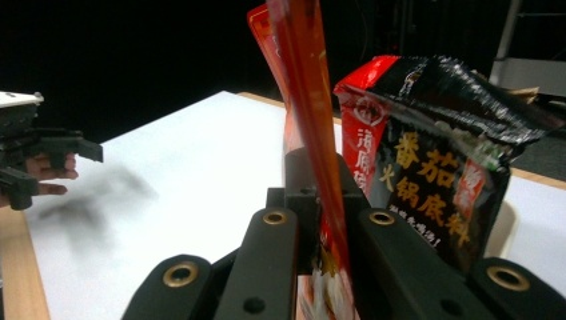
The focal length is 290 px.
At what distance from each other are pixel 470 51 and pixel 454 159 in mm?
2154

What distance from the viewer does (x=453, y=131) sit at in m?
0.14

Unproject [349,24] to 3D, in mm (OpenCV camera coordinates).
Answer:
(339, -687, 1471)

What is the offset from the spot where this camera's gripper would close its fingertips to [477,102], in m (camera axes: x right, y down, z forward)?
(0.083, -0.034, 0.023)

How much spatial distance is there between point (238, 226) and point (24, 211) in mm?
379

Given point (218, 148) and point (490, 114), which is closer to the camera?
point (490, 114)

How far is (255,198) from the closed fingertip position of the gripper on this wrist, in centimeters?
31.5

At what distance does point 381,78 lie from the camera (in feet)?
0.65

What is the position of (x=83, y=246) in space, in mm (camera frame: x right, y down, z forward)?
(-268, 117, 388)

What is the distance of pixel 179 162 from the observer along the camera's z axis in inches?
21.02

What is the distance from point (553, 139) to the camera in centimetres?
143.7

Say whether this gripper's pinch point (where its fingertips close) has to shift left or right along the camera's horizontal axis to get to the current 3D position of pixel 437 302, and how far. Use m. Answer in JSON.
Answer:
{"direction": "right", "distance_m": 0.017}

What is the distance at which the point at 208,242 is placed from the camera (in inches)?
14.27

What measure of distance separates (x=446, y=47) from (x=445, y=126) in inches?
86.11

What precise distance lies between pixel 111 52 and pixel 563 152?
2.05m

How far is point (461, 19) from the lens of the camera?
179.4cm

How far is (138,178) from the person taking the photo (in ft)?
1.67

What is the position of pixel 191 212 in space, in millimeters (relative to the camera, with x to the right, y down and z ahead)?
(-129, 76, 413)

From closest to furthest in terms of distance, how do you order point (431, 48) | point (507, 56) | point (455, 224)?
point (455, 224) → point (507, 56) → point (431, 48)

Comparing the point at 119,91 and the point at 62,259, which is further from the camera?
the point at 119,91

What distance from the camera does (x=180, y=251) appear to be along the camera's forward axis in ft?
1.17

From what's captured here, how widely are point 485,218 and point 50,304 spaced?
419 millimetres

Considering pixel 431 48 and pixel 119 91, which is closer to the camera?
pixel 119 91

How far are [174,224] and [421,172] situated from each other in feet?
1.10

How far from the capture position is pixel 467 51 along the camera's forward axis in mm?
1856

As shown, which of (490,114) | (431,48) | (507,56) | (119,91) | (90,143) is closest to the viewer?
(490,114)

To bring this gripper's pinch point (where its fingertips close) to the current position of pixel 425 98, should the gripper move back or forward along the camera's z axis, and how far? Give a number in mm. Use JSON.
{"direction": "forward", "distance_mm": 45}
